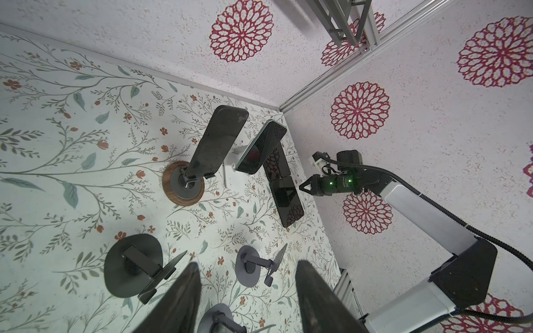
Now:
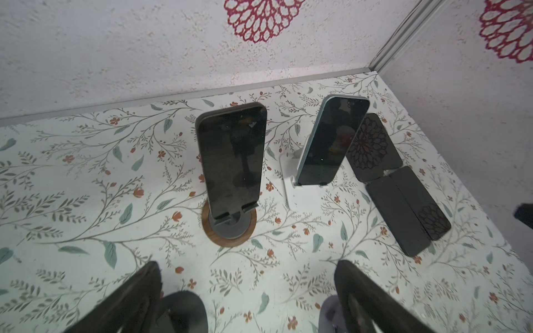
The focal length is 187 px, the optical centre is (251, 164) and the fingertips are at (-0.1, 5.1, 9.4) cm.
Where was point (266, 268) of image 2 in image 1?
[207, 224]
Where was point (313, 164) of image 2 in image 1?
[250, 158]
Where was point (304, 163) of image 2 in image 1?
[245, 156]
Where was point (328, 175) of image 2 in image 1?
[255, 168]
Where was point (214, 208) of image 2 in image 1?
[188, 170]
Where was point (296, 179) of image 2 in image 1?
[236, 166]
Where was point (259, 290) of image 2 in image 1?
[201, 238]
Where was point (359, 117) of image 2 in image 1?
[278, 138]
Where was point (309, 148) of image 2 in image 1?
[250, 147]
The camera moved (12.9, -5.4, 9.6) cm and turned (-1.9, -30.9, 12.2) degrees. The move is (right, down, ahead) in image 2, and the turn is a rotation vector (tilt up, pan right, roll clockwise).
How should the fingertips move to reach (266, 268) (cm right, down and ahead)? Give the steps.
In image 1: (207, 224)
Lens distortion: small
With the camera's turn undone = (207, 224) rotated by (1.9, 30.9, -12.2) degrees = (324, 216)
Shift in x = 324 - 266 = 58 px
Pixels from centre = 324 - 251 = 73 px
Depth = (focal length * move right - pixels from centre * move ahead) / shift = (187 * 12.9 - 73 * 9.6) / 58 = (2412.3 - 700.8) / 58 = 1711.5 / 58 = 29.5 cm
Right of the camera ~ 2.5 cm
Down from the camera ~ 15.3 cm
From the fingertips = (right, down, depth) - fingertips = (2.5, 15.3, 29.5) - (-0.1, 5.1, 9.4) = (2.6, 10.2, 20.1) cm
Between the fingers? no
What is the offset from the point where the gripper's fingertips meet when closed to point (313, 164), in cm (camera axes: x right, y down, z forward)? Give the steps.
In image 1: (250, 158)
Lens distortion: small
With the camera's turn undone = (250, 158) rotated by (1.9, 30.9, -12.2) degrees = (358, 139)
Shift in x = 358 - 313 = 45 px
Pixels from centre = 358 - 251 = 107 px
Depth = (focal length * move right - pixels from centre * move ahead) / shift = (187 * 12.9 - 107 * 9.6) / 45 = (2412.3 - 1027.2) / 45 = 1385.1 / 45 = 30.8 cm
Right of the camera ~ 10.4 cm
Down from the camera ~ -0.1 cm
From the fingertips = (right, down, depth) - fingertips = (10.4, -0.1, 30.8) - (-0.1, 5.1, 9.4) = (10.5, -5.2, 21.4) cm
Between the fingers? no
